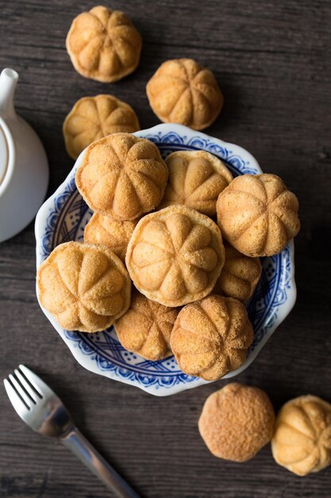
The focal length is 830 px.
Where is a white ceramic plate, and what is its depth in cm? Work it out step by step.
Position in the image: (105, 344)
Opposite edges: (136, 134), (195, 387)
Size in pixels = √((195 - 136)² + (387 - 134)²) = 260 px
Physical size ≈ 15.6 cm
Depth = focal length · physical size / size in pixels = 830 · 15.6 / 260 = 49.8 cm
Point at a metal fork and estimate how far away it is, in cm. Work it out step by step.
Position in the image: (59, 426)
Opposite edges: (9, 375), (130, 497)
Size in pixels = √((130 - 9)² + (497 - 375)²) = 172 px
Physical size ≈ 11.6 cm
Depth = focal length · physical size / size in pixels = 830 · 11.6 / 172 = 56.0 cm
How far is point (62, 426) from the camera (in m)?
0.559
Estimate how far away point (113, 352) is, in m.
0.501
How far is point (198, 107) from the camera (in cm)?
55.2
